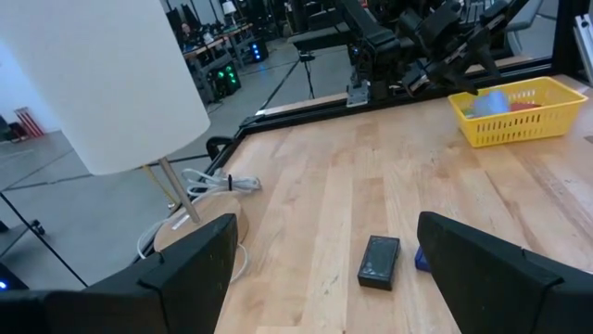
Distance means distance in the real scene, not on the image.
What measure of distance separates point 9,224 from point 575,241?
3763 millimetres

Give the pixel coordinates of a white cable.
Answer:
(215, 186)

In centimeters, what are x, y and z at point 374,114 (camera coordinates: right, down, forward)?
(17.3, -12.6, 68.5)

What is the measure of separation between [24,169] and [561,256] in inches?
229.43

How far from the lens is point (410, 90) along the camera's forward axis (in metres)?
0.511

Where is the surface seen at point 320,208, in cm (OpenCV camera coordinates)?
(3.2, 5.8, 45.4)

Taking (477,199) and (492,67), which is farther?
(492,67)

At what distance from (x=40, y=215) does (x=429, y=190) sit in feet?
11.687

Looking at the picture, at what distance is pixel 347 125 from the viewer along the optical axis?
67.2cm

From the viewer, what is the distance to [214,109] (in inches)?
165.24

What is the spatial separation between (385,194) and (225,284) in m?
0.376

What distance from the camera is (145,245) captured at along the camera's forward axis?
44.6 cm

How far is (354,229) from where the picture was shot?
396 millimetres

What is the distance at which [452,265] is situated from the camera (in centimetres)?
8.6

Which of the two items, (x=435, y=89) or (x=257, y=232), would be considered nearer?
(x=257, y=232)

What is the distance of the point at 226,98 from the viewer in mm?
4438

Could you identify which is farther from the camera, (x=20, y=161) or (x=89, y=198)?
(x=20, y=161)

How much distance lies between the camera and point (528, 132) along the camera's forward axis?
1.431 feet
